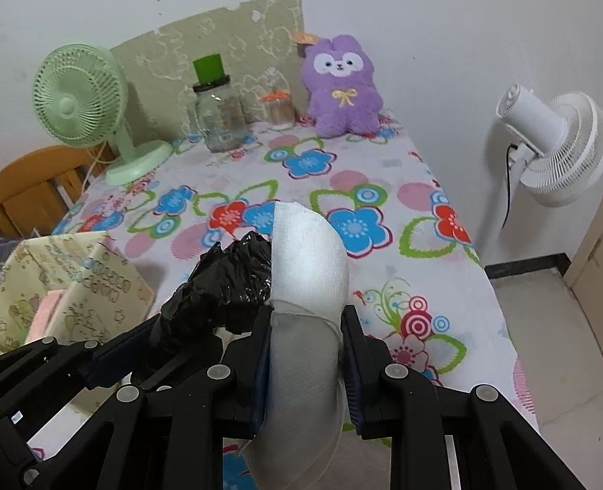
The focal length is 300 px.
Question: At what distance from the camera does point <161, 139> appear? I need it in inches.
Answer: around 24.9 inches

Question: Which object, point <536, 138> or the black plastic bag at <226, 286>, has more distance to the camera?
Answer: point <536, 138>

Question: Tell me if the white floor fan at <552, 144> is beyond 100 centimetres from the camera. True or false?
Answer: false

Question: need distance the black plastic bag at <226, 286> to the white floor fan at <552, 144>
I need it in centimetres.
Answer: around 67.9 centimetres

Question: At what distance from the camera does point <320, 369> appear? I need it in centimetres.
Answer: around 8.8 centimetres

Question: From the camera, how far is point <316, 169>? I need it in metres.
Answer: around 0.442 metres

